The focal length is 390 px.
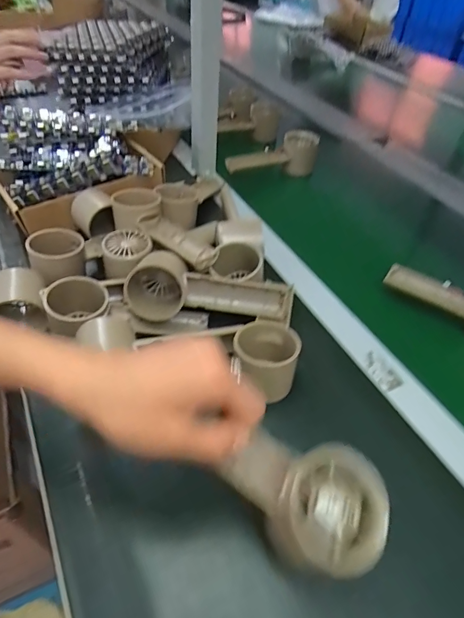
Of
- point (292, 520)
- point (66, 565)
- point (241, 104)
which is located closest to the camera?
point (292, 520)

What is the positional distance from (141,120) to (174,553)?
59.1 centimetres

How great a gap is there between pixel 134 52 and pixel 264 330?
53.1 cm

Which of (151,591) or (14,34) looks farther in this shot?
(14,34)

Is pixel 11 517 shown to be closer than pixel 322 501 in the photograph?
No

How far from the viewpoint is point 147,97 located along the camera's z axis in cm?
60.1

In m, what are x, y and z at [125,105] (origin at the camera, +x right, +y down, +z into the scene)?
(-0.166, -0.317, 0.602)

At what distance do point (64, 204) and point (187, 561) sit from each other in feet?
1.416

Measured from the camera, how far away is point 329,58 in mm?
1168

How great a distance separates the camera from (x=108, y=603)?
0.360m

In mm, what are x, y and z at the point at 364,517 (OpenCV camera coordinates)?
(75, 119, 220)

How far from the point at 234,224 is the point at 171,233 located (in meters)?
0.075

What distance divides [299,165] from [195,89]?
0.211 meters

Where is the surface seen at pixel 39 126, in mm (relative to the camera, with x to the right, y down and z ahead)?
(-261, -247, 524)

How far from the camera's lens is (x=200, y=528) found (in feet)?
1.330

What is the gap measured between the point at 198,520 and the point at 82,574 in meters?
0.118

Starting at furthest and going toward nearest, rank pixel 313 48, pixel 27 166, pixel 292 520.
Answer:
pixel 313 48
pixel 27 166
pixel 292 520

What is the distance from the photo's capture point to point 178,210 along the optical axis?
493mm

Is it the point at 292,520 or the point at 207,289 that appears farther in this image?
the point at 207,289

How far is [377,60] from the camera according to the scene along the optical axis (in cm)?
122.6

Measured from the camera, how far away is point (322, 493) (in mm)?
228

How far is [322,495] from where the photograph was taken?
0.746 feet

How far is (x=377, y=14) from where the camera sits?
1598mm
